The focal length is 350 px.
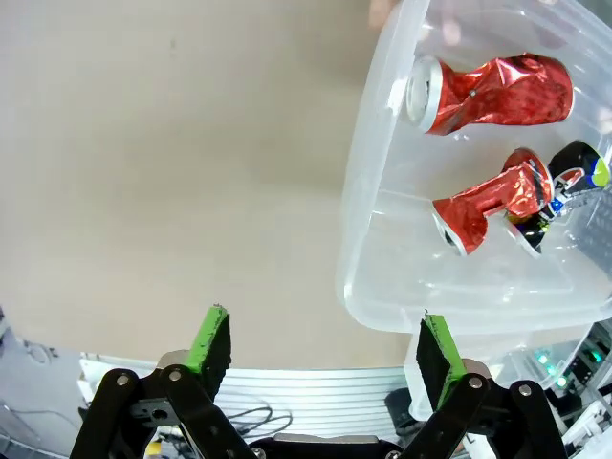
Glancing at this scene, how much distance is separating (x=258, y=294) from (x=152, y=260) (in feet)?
0.454

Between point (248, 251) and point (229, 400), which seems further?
point (229, 400)

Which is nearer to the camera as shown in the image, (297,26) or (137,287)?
(297,26)

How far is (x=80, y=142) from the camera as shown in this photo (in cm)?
31.9

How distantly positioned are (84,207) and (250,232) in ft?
0.668

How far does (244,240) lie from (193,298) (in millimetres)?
107

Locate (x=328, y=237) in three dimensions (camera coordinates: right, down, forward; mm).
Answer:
(26, 4, 406)

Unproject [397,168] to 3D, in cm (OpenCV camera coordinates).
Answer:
(9.4, -6.8, 34.6)

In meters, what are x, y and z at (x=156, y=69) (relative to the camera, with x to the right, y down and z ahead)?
(-0.151, -0.167, 0.300)

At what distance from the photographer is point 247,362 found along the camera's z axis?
1.569ft

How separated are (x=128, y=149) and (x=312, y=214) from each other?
0.713 ft

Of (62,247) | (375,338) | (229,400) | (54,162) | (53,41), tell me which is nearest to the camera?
(53,41)

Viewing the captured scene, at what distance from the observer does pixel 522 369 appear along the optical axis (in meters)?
0.548

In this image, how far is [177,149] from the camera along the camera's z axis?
1.115 feet

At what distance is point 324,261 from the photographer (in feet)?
1.376

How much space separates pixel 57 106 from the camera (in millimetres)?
296

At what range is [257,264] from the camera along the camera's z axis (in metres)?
0.410

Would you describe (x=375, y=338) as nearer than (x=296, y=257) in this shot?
No

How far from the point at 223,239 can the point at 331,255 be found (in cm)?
13.0

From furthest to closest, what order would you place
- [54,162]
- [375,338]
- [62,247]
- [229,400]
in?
[229,400] > [375,338] > [62,247] > [54,162]

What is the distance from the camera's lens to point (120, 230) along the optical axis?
370 millimetres

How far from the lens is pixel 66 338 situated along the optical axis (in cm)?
42.8

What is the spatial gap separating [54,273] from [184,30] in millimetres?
350
